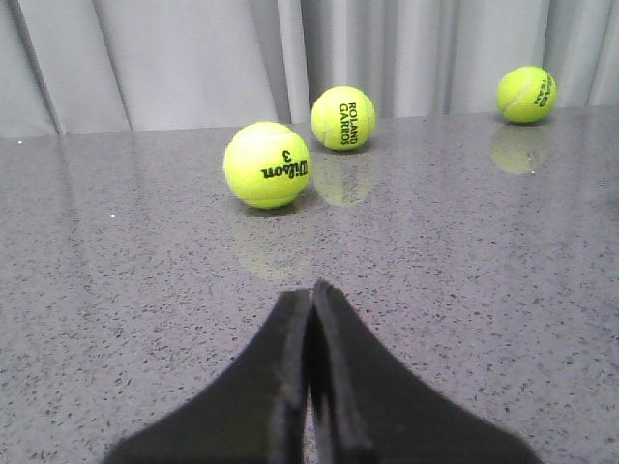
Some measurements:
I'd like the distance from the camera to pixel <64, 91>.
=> approx. 616 millimetres
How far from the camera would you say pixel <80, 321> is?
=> approx. 261 millimetres
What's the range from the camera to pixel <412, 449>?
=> approx. 58 millimetres
